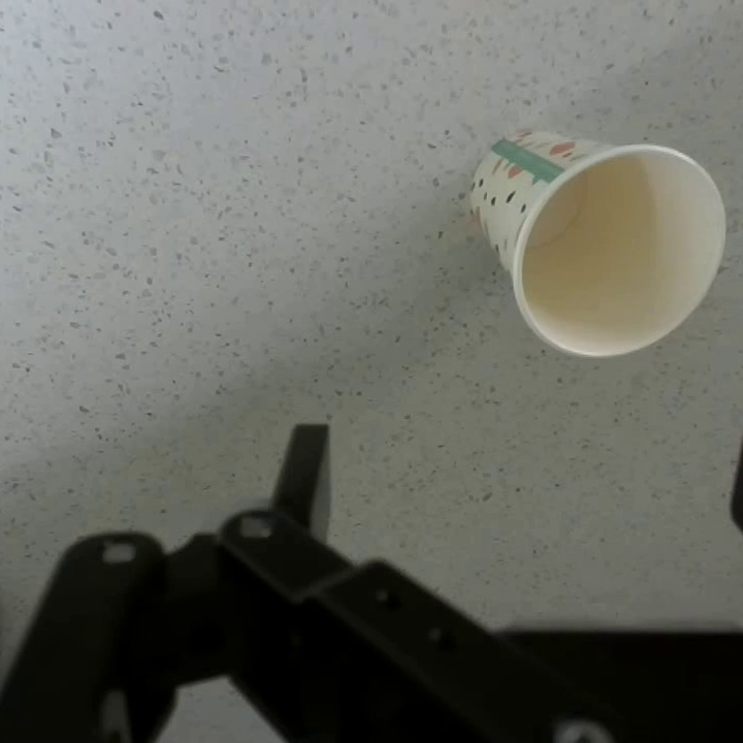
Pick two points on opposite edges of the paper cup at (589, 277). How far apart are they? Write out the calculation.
True size ~ 8.6 cm
Endpoints: (579, 356), (606, 145)
Apparent size = sqrt((606 - 579)**2 + (356 - 145)**2) = 213 px
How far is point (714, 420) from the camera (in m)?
0.496
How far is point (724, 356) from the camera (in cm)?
47.2
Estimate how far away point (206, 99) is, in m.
0.346
